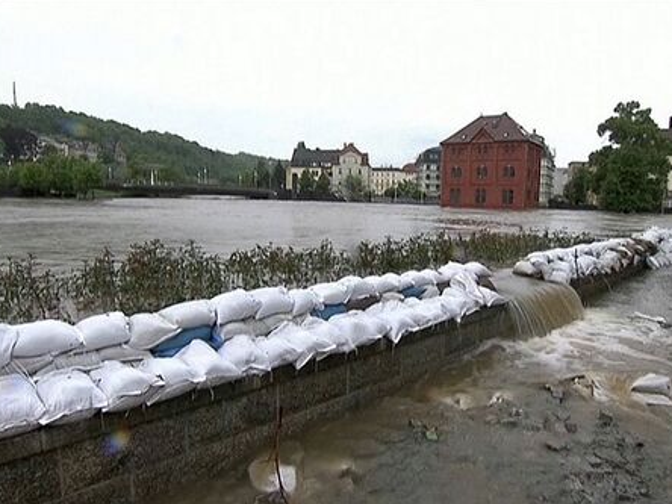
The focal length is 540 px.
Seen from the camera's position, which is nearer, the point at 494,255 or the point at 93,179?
the point at 494,255

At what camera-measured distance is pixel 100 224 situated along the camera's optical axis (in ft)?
65.7

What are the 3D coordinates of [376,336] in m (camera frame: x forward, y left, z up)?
(4.50, -0.34, -0.71)

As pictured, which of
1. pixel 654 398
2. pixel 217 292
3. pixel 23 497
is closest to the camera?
pixel 23 497

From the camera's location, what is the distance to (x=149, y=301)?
5.29 meters

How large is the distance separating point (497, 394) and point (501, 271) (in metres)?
3.65

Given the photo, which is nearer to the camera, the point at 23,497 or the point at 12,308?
the point at 23,497

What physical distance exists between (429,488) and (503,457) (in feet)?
2.27

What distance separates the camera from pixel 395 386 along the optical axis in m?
4.76

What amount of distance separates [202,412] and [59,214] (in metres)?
28.1

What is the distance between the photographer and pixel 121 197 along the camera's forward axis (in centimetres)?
7498

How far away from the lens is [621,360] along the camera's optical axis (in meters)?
5.91

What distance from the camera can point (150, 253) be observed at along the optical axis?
642 centimetres

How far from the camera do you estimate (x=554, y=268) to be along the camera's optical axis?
317 inches

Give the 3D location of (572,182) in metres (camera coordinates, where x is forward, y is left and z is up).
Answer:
(72.93, -32.23, 9.46)

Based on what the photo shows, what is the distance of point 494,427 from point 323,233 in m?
13.5

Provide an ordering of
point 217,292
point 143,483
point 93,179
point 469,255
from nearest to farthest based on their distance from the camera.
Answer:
1. point 143,483
2. point 217,292
3. point 469,255
4. point 93,179

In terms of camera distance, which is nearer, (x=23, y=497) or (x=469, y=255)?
(x=23, y=497)

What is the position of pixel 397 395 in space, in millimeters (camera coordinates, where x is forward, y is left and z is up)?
(4705, -536, -1253)

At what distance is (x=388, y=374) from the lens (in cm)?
469

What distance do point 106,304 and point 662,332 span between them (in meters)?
6.81

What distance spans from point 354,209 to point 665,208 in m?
33.3

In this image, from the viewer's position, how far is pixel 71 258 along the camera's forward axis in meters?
9.92
